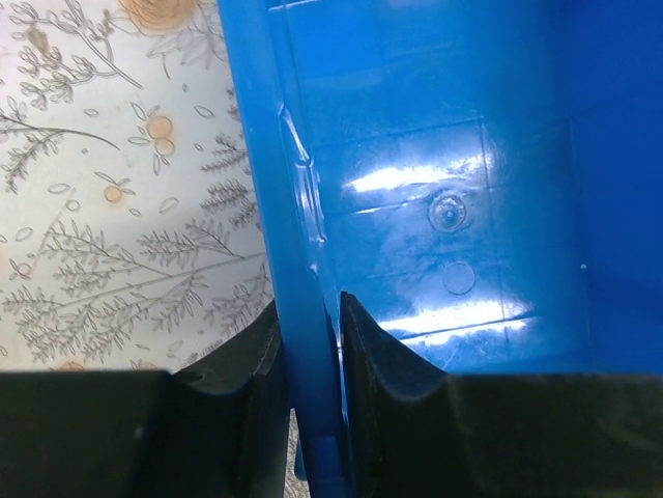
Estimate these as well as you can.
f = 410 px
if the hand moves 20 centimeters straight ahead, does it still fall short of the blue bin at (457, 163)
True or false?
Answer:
false
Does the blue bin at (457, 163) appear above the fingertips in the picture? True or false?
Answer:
true
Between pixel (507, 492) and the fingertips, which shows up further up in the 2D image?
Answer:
the fingertips
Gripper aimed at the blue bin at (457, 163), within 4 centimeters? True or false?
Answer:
false
